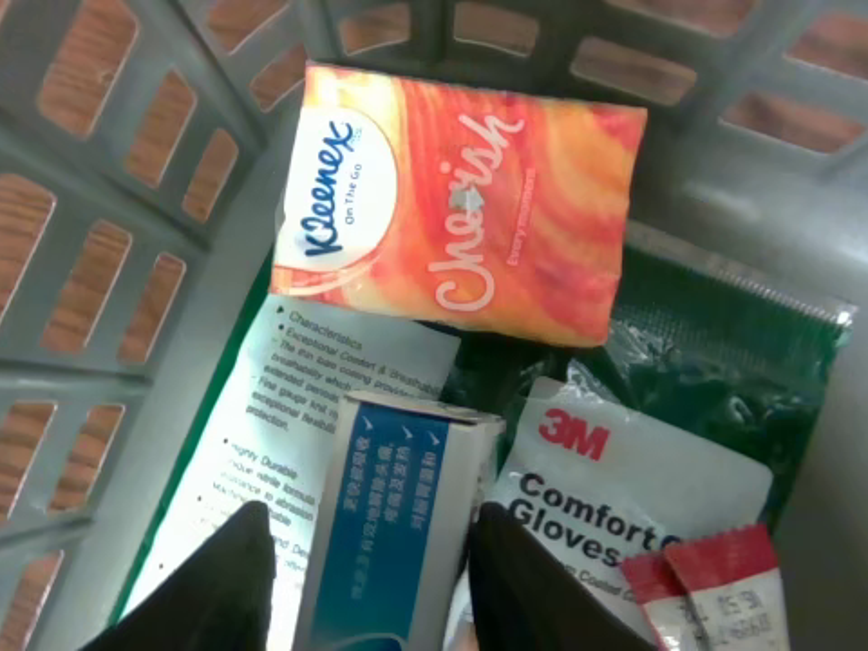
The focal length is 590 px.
**Question:** Interpolating halfway from the orange pack toward the red packet near column 726, row 566, is the new point to the right or left of where you started?
**Answer:** Right.

**Question:** If the red packet near column 726, row 566 were slid sideways to the nearer side edge of the photo, which edge would it reach, right or left?
**Answer:** Right.

**Question:** Compared with the red packet near column 726, row 566, does the orange pack have more room between it and the photo's bottom edge?
**Answer:** Yes.

**Question:** If a horizontal line swept down the image from its top edge, which would it touch first, the orange pack or the red packet near column 726, row 566?
**Answer:** The orange pack.

